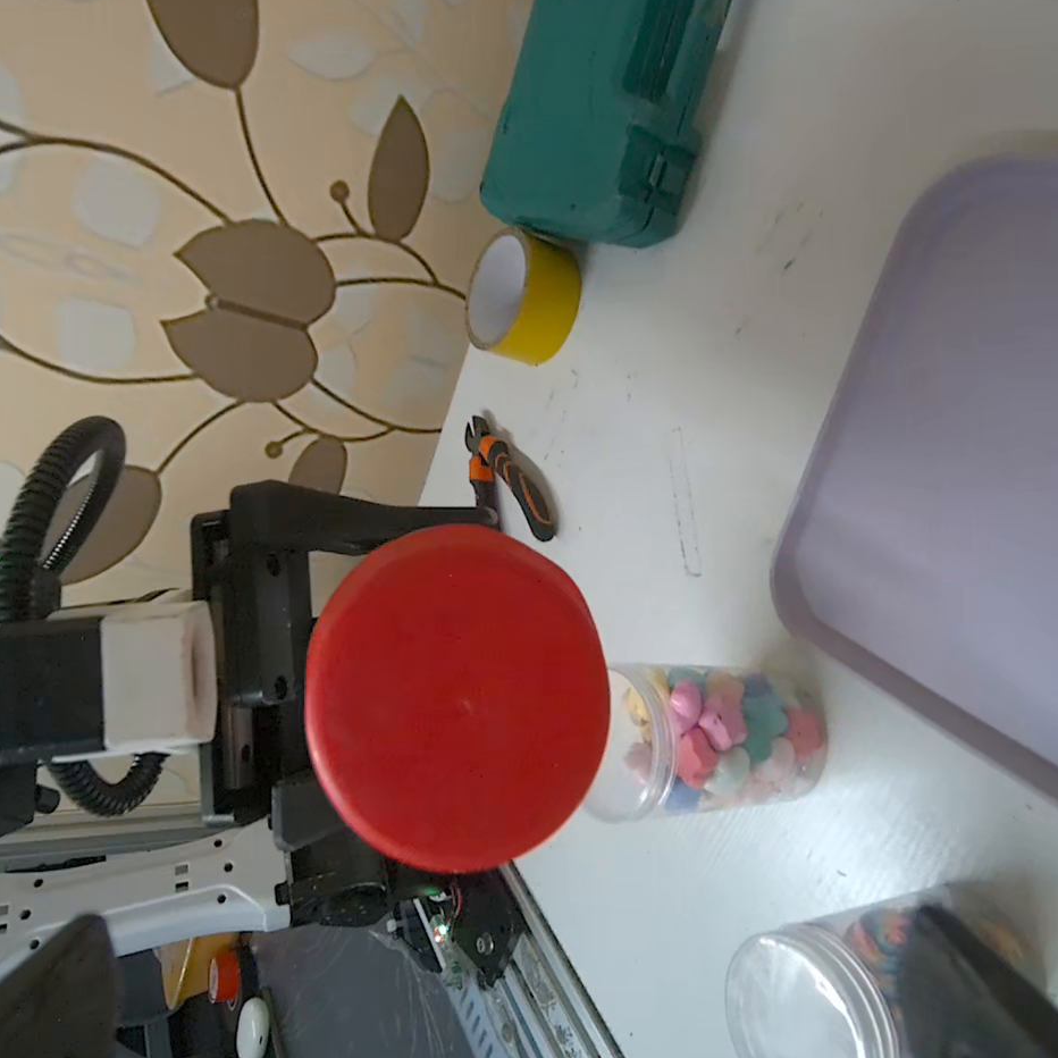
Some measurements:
### For a two-finger grasp, how wide is the red lid at (459,666)?
[a] 3.0 cm
[b] 12.6 cm
[c] 6.1 cm
[c] 6.1 cm

### distance from camera to the yellow tape roll at (526,283)?
[a] 55.6 cm
[b] 88.7 cm
[a] 55.6 cm

### What's the distance to the jar at (715,737) from the camera position?
[a] 33.4 cm
[b] 78.7 cm
[c] 51.3 cm
[d] 120.8 cm
[a] 33.4 cm

